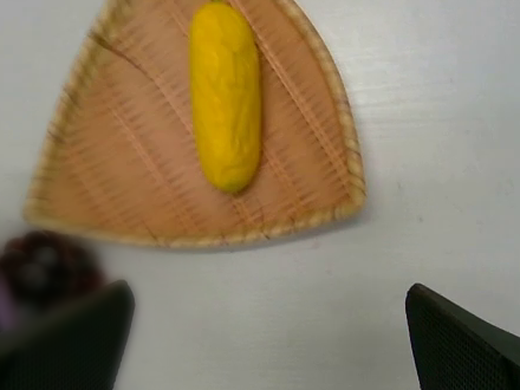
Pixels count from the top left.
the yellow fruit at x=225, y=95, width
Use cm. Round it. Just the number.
5

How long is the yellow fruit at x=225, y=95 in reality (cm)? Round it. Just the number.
12

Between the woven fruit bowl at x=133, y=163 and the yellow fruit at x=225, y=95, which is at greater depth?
woven fruit bowl

